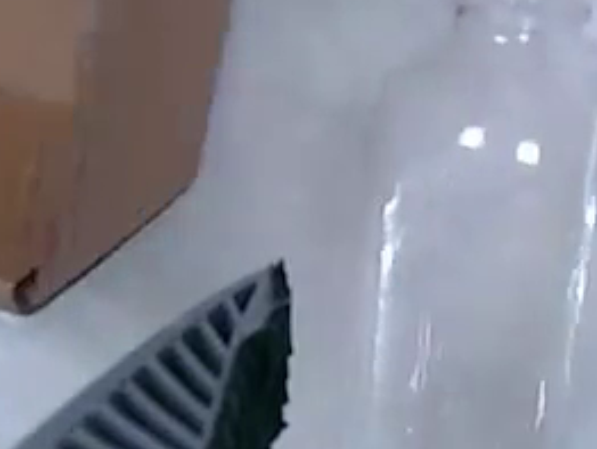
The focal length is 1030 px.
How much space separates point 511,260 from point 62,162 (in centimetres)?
7.9

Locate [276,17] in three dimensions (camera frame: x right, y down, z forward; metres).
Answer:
(-0.004, -0.036, 0.176)

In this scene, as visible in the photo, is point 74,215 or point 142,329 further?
point 142,329

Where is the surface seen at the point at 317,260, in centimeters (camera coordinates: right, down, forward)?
(0.4, 0.7, 19.0)

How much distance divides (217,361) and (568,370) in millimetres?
87

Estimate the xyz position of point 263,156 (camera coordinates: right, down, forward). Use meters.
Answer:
(-0.006, -0.012, 0.187)

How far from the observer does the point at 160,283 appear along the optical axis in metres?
0.20

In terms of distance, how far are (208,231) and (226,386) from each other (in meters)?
0.09

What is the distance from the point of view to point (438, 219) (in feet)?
0.58

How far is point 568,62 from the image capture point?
16.1cm

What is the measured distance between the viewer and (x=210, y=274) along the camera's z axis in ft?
0.66

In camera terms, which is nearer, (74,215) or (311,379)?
(74,215)

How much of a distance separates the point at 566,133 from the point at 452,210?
0.02 metres

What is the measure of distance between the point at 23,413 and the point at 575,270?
12.4cm

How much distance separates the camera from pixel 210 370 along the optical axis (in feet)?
0.37

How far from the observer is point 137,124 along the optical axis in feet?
0.51

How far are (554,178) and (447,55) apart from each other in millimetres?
27

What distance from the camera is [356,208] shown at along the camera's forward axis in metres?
0.18

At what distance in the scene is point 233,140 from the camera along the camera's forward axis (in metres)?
0.19

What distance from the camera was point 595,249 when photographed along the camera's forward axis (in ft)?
0.56
